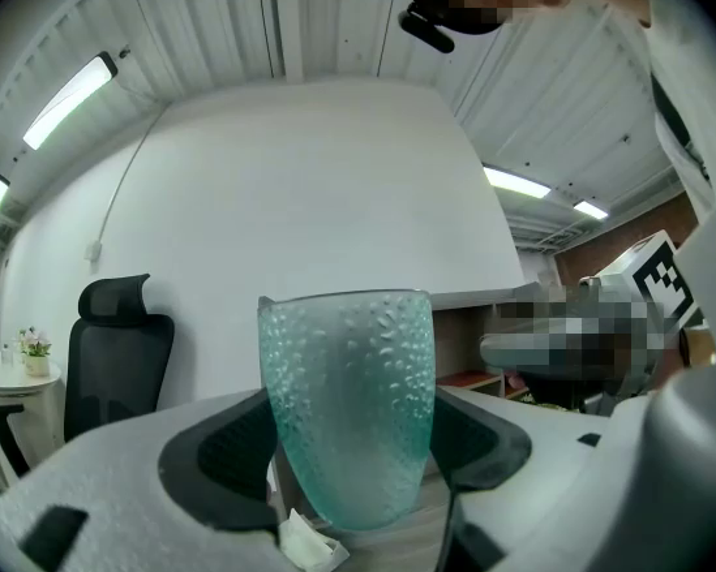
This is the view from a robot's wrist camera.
the cup at (347, 405) observed depth:
0.06 m.
how much farther the spot at (461, 289) is than the spot at (338, 345):
0.58 m.
the spot at (175, 328) distance to camera:
0.49 m.
depth reading for the spot at (511, 168):
1.83 m.
the spot at (192, 362) vs the spot at (281, 355) depth delta:
0.40 m.
depth at the spot at (361, 133):
0.78 m.
